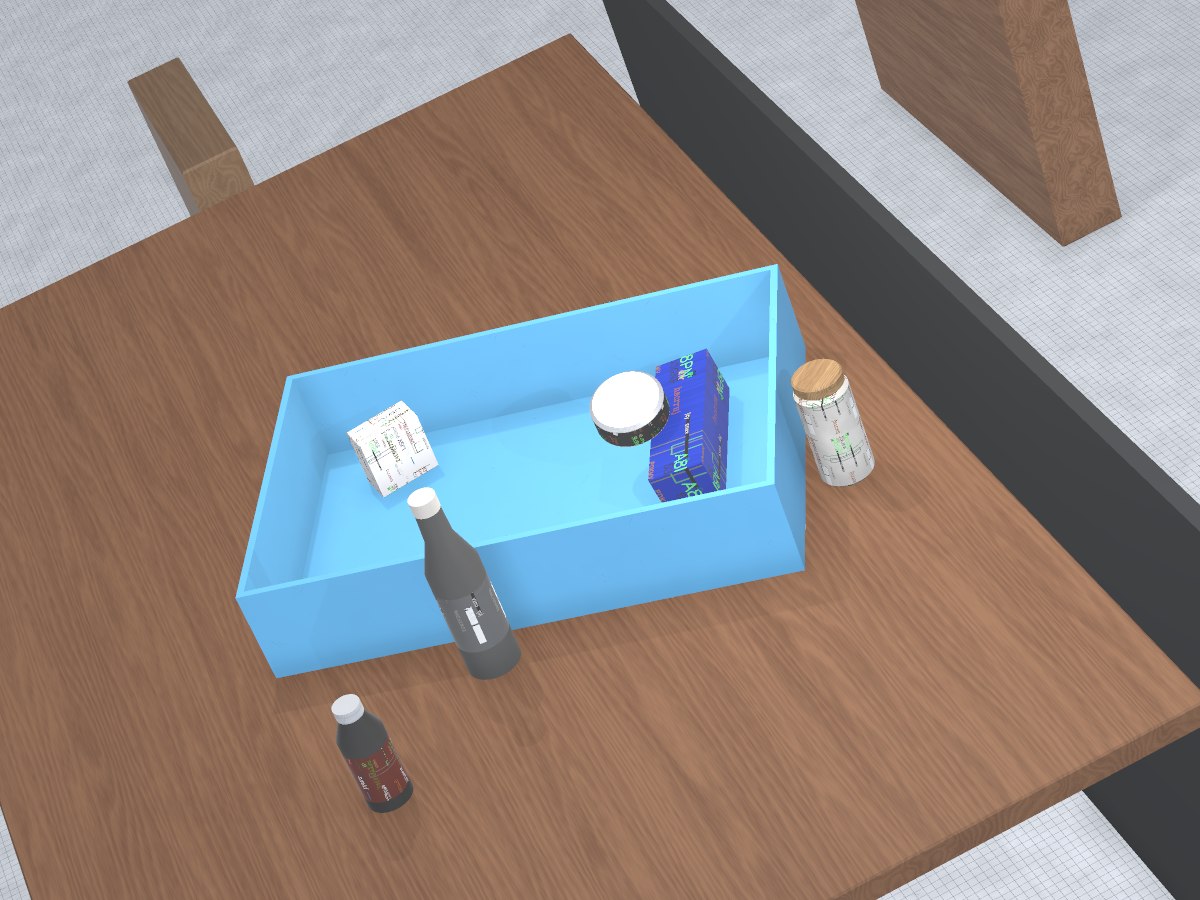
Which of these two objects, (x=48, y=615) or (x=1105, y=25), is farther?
(x=1105, y=25)

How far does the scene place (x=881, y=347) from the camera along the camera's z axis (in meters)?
3.633

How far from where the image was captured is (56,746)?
10.791ft

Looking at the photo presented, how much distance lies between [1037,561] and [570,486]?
0.593 metres

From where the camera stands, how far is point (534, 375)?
3476 mm

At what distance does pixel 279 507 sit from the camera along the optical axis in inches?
132.37

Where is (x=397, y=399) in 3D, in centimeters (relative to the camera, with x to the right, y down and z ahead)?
(-23.9, -6.0, 350.9)

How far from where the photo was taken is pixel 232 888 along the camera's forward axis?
3013 millimetres

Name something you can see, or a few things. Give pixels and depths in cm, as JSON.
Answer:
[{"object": "can", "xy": [629, 408], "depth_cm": 326.8}, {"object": "jar", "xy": [832, 423], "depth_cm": 315.4}]

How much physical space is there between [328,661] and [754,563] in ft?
1.596

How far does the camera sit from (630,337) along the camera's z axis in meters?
3.435

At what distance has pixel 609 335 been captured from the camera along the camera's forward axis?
3.435 meters

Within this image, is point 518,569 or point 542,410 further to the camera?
point 542,410

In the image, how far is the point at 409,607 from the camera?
318.7 cm

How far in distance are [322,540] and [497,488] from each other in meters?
0.214

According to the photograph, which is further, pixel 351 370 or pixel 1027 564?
pixel 351 370

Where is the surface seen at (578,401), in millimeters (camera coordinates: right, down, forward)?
(-25, -57, 3490)

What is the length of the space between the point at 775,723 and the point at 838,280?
87.9 centimetres
